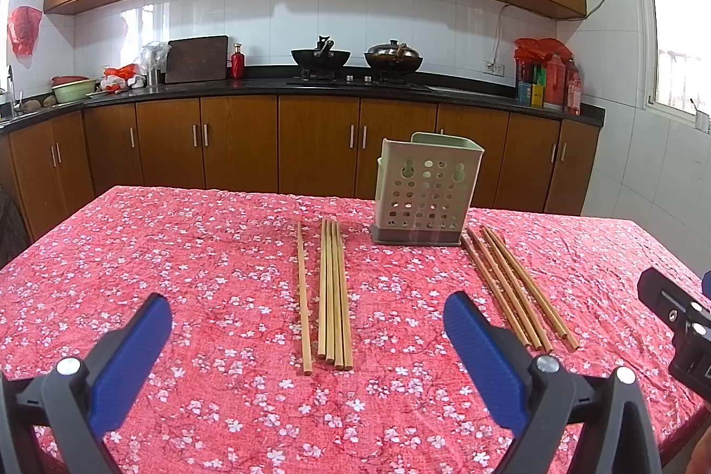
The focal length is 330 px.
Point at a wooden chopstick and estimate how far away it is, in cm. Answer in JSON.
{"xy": [303, 282], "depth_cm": 35.4}
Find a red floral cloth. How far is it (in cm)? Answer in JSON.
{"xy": [246, 449], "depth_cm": 17.5}
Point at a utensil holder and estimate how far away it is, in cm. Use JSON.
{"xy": [427, 176], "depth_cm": 39.4}
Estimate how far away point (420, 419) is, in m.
0.197
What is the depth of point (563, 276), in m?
0.351
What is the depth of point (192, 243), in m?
0.424
